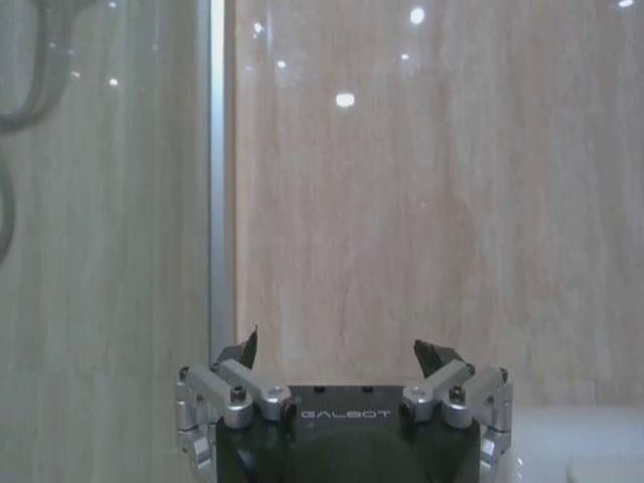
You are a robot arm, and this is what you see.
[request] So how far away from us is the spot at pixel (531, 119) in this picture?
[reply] 53.5 cm
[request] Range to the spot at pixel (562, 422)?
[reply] 39.7 cm
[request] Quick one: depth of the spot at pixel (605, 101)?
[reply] 52.6 cm
